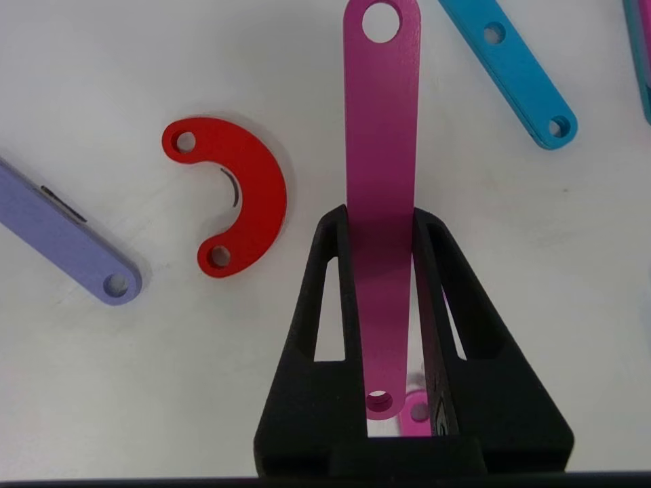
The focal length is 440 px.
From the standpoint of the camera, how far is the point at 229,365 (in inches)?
7.77

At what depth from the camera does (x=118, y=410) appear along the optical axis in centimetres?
19.7

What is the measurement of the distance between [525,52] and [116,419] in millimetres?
242

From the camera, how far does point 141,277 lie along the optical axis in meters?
0.195

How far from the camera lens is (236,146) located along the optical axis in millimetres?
187

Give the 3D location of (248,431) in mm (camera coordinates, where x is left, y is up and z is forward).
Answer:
(34, -84, 199)

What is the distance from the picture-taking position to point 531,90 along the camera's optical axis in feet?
0.615

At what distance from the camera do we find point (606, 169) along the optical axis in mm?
198

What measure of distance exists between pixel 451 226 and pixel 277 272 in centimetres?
8.2

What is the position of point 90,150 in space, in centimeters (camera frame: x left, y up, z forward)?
(10.1, 4.0, 19.3)

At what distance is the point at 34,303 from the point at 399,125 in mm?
176

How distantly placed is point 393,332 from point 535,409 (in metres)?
0.069

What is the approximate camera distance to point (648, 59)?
0.188 metres

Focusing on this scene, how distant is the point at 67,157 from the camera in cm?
19.3

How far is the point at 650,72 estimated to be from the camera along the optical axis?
189 millimetres

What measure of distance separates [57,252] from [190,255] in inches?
2.07

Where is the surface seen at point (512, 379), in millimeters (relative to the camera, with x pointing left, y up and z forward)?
(-32, -24, 74)

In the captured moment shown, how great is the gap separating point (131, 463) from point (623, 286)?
0.241 meters
